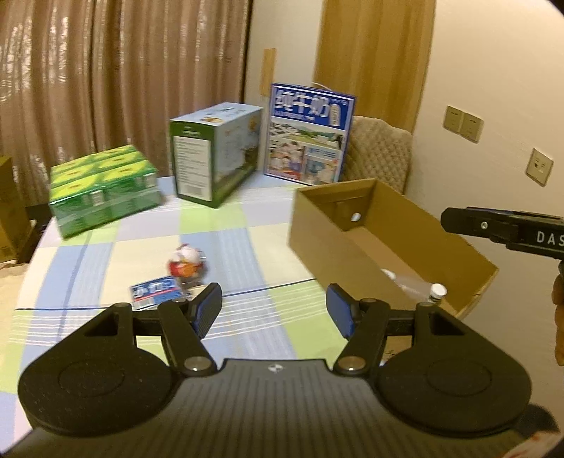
Report the depth value at the light-blue carton near (219, 152). (Unit: inches) Roughly is fine. Digits only. -> 22
Report the depth value at the green shrink-wrapped pack near (102, 187). (Unit: inches) Roughly is fine. Digits only. -> 19
Report the depth value at the open brown cardboard box near (370, 226). (Unit: inches) Roughly is fine. Digits only. -> 24
Report the depth value at the tall blue carton near (310, 134). (Unit: inches) Roughly is fine. Digits only. -> 27
Report the depth value at the small blue-and-white packet near (155, 291). (Unit: inches) Roughly is fine. Digits only. -> 14
